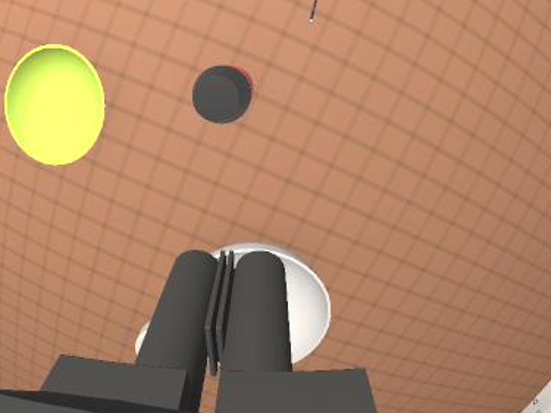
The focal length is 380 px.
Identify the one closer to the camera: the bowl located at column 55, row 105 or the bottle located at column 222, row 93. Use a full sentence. When the bowl located at column 55, row 105 and the bottle located at column 222, row 93 are compared by distance to the camera, the closer is the bottle.
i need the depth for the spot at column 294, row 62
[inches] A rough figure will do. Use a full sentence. Looking through the camera, the spot at column 294, row 62 is about 13 in away.
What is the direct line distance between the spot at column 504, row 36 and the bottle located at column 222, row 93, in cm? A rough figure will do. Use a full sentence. As the crow flies, the spot at column 504, row 36 to the bottle located at column 222, row 93 is 30 cm.
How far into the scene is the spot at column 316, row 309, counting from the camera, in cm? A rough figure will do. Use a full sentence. The camera is separated from the spot at column 316, row 309 by 38 cm.
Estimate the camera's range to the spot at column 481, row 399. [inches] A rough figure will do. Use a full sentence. The distance from the camera to the spot at column 481, row 399 is 20 in.
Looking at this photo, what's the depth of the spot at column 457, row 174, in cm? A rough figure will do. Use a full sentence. Looking through the camera, the spot at column 457, row 174 is about 37 cm away.
